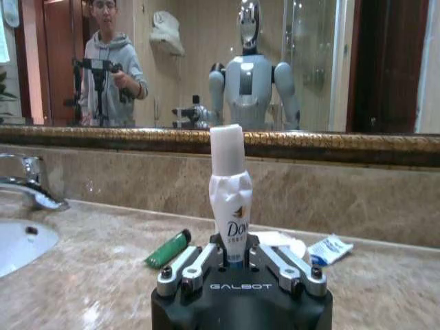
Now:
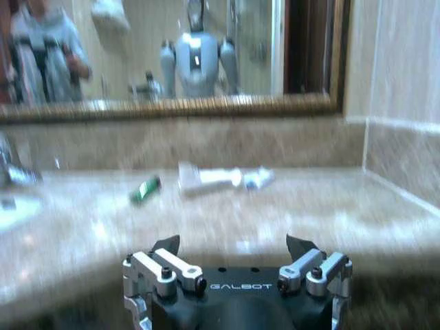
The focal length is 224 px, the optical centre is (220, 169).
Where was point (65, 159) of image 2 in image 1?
[94, 185]
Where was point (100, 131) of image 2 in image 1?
[130, 159]
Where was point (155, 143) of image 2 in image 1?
[190, 179]
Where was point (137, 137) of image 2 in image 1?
[170, 170]
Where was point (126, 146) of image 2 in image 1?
[157, 179]
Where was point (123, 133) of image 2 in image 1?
[155, 163]
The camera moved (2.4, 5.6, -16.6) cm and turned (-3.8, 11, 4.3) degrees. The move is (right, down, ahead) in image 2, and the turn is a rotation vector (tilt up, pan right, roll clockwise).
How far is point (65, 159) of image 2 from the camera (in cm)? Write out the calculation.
Same point in image 1: (94, 185)
Lens distortion: small
Without the rotation = (94, 185) rotated by (3.8, -11, -4.3) degrees = (32, 184)
Shift in x = 32 - 65 = -33 px
Pixels from centre = 32 - 220 = -188 px
Depth = (focal length * move right - pixels from centre * move ahead) / shift = (224 * 2.4 - (-188) * (-16.6)) / (-33) = (537.6 - 3120.8) / (-33) = -2583.2 / (-33) = 78.3 cm
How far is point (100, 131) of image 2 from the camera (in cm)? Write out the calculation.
Same point in image 1: (130, 159)
Lens distortion: small, but non-square pixels can throw off triangulation
Depth ≈ 74.6 cm
